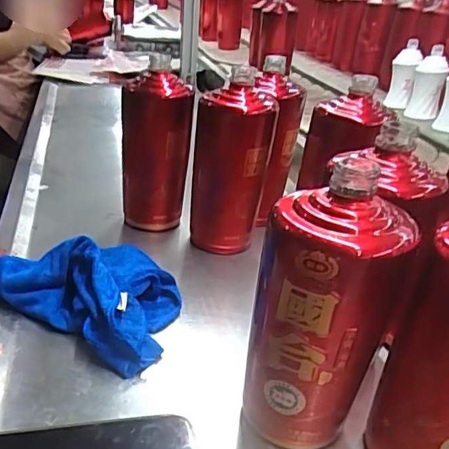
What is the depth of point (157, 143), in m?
0.59
